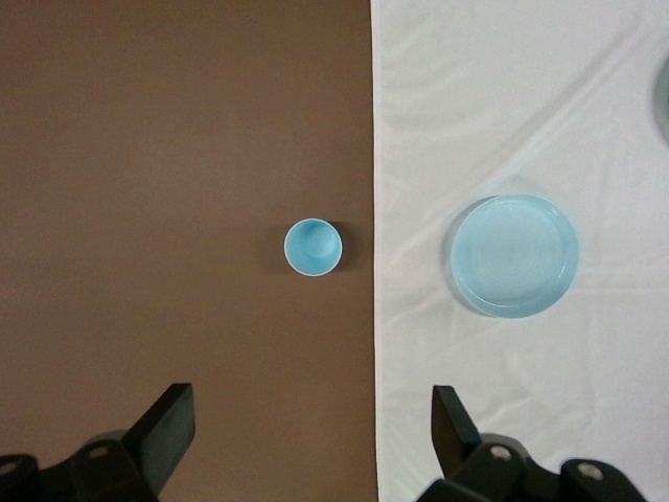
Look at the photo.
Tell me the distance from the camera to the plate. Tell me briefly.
59.9 cm or so.

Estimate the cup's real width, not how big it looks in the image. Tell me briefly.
Around 8.3 cm, I'd say.

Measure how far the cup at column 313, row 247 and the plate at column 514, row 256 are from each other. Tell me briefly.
I get 30.0 cm.

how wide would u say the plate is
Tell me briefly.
My estimate is 19.2 cm.

